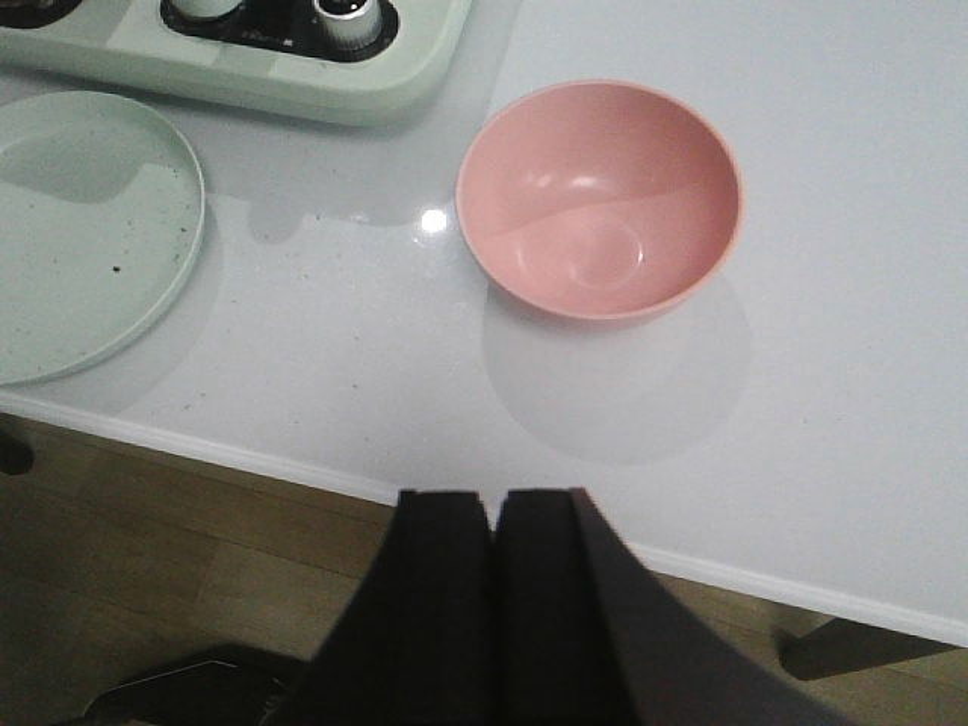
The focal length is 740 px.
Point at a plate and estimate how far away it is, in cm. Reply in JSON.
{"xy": [102, 188], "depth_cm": 43.3}
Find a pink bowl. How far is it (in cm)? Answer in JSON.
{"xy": [599, 203], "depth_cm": 40.9}
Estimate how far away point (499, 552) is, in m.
0.10
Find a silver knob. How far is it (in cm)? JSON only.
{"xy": [351, 34], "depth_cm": 38.4}
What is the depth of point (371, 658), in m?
0.08
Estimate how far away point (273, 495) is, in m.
1.19
